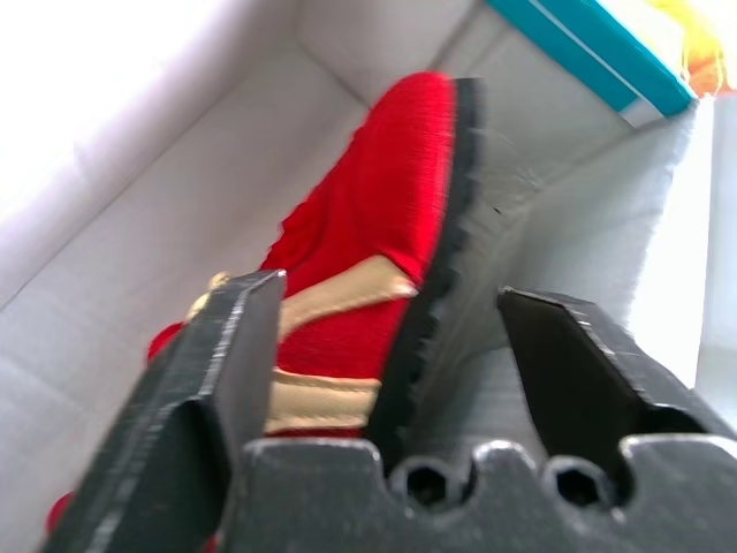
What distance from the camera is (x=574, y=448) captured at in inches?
2.91

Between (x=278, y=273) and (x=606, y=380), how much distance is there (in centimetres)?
6.5

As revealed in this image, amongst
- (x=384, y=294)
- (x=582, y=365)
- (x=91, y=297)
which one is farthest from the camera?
(x=91, y=297)

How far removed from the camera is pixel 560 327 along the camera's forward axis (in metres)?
0.078

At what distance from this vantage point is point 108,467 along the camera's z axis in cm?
5.5

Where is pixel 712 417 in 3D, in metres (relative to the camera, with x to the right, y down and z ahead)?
(0.046, 0.019, 0.059)

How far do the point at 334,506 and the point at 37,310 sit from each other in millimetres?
238

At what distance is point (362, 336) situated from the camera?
11.7 centimetres

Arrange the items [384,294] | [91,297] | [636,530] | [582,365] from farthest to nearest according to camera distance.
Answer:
[91,297] > [384,294] > [582,365] > [636,530]

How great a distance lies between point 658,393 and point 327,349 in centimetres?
7.6

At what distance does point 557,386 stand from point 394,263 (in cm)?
5.3

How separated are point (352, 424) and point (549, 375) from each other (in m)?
0.050

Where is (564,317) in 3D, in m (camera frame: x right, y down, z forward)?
(0.034, 0.007, 0.077)

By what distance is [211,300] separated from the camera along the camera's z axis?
0.078m

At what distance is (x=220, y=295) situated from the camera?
0.261 ft

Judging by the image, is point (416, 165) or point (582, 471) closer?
point (582, 471)

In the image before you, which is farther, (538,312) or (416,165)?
(416,165)

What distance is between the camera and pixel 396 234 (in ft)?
0.405

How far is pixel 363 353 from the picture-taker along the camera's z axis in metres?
0.116

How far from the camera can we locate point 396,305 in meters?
0.117

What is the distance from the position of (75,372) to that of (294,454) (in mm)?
220

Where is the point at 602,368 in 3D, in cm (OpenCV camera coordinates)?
(3.6, 1.4, 6.7)

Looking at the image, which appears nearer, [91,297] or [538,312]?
[538,312]
